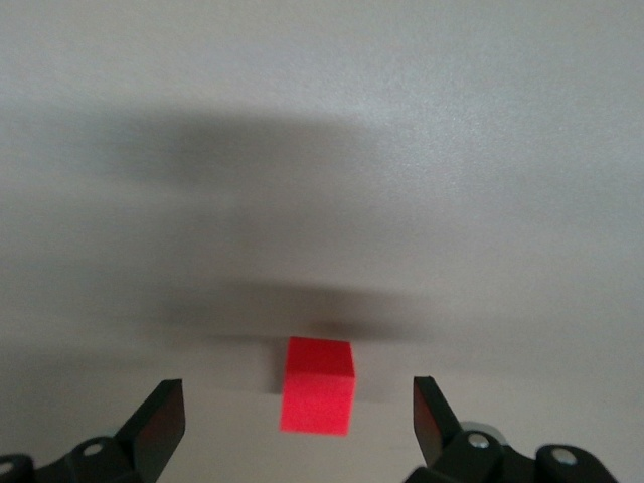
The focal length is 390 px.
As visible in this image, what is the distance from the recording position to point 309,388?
7.61 inches

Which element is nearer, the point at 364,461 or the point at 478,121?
the point at 478,121

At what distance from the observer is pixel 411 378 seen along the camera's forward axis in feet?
0.76

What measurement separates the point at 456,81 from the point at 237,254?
14.1 centimetres

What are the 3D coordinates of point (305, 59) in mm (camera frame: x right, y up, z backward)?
(-9, 87, -184)

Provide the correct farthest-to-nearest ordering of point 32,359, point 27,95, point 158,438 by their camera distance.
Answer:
point 32,359, point 27,95, point 158,438

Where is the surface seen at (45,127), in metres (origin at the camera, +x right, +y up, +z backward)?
(-0.137, 0.057, -0.190)

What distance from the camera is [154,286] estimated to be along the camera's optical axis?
21.4 cm

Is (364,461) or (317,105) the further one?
(364,461)

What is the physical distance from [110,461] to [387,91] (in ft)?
0.59

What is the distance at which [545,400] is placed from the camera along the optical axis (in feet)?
0.78

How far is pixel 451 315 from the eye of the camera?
0.726 ft

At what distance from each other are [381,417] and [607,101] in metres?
0.21

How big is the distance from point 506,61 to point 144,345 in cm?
24.4

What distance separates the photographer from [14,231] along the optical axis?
20.4 centimetres

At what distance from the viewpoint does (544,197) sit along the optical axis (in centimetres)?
20.4

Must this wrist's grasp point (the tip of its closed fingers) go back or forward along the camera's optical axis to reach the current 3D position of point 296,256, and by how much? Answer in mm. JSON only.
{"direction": "forward", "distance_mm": 47}

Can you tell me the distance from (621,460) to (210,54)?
0.34 meters

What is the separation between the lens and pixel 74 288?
8.39 inches

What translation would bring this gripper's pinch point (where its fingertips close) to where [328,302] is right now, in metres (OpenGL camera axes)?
(0.013, 0.027, -0.055)

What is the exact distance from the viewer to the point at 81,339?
0.22 metres

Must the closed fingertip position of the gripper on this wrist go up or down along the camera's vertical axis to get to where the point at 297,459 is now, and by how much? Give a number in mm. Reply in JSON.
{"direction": "down", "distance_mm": 78}

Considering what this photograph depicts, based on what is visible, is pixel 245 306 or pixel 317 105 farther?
pixel 245 306

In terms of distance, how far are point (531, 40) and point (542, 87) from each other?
0.02m

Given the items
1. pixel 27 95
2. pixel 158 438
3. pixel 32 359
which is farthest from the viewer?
pixel 32 359

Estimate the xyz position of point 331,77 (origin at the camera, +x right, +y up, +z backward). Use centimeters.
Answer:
(0.3, 7.9, -18.6)

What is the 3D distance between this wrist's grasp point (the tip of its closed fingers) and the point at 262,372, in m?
0.07
